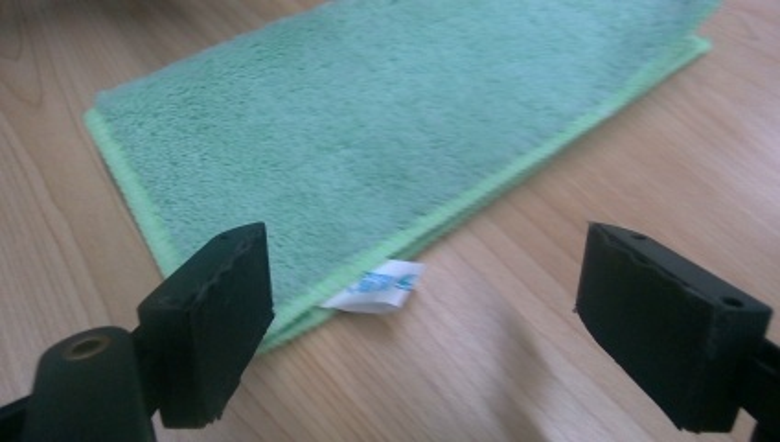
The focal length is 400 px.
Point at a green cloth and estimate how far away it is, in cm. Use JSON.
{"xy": [344, 127], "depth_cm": 16.7}
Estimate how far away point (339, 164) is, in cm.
15.7
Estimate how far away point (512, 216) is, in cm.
14.6
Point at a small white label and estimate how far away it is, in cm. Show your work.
Position in the image: (378, 295)
Endpoints: (348, 311), (423, 267)
Apparent span = √((423 - 348)² + (311 - 267)²) = 87 px
True span ≈ 2.8 cm
Distance = focal length · true span / apparent span = 400 · 2.8 / 87 = 12.9 cm
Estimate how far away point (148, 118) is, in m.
0.170
